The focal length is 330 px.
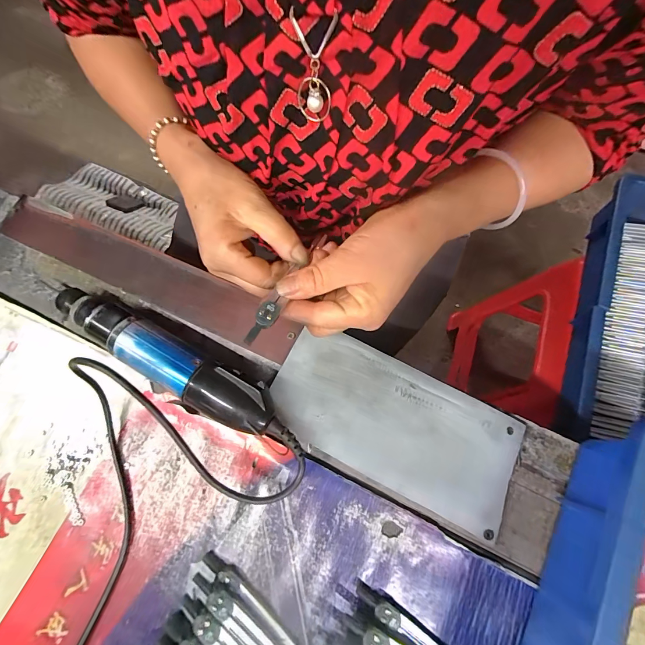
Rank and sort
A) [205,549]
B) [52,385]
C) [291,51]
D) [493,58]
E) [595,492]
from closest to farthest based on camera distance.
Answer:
1. [493,58]
2. [291,51]
3. [595,492]
4. [205,549]
5. [52,385]

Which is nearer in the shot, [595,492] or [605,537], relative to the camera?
[605,537]

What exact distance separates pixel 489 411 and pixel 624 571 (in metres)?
0.11

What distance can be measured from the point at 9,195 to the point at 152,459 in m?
0.32

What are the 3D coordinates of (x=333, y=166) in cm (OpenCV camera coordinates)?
(0.8, -10.6, 22.2)

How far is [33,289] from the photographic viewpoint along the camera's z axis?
1.015 feet

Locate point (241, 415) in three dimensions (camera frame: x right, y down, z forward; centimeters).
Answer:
(-5.9, 6.9, 24.1)

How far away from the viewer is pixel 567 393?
1.352 ft

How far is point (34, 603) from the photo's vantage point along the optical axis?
24.0 centimetres

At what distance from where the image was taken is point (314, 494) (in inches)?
10.12

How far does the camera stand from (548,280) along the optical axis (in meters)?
0.56

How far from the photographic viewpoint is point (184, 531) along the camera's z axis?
0.25 metres

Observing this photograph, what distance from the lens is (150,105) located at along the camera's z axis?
0.919ft

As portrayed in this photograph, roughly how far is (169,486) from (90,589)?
8.6 centimetres

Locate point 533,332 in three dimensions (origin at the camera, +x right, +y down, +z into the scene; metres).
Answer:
(0.614, 0.028, 0.951)

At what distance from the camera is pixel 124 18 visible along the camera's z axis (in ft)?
0.81

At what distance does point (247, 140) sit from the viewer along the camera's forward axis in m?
0.22

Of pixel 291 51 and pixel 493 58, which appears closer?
pixel 493 58

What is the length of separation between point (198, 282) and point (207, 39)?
0.19 metres

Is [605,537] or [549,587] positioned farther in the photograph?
[549,587]

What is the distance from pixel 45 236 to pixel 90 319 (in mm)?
134

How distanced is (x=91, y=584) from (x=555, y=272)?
0.69m

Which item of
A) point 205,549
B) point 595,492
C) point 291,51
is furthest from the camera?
point 205,549
